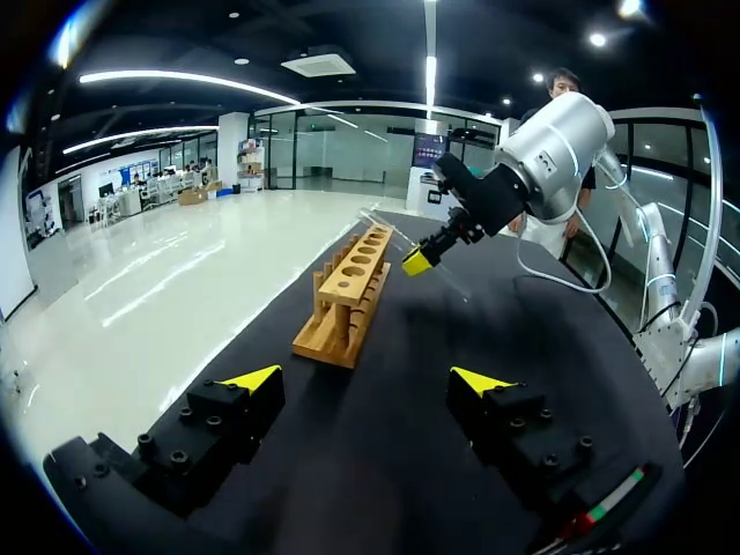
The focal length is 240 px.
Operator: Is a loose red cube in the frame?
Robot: No
Operator: What's the z-distance of the spot at (265, 264) from the camera? Report lengths in m.
Robot: About 2.31 m
Operator: Find a wooden rack. Give the pixel, then the depth in m.
Robot: (346, 304), 0.21 m
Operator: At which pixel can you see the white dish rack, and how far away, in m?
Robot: I can't answer that: there isn't a white dish rack in the photo.
Operator: Looking at this photo, what's the depth of the spot at (282, 157)? Report lengths in m.
Robot: About 5.59 m
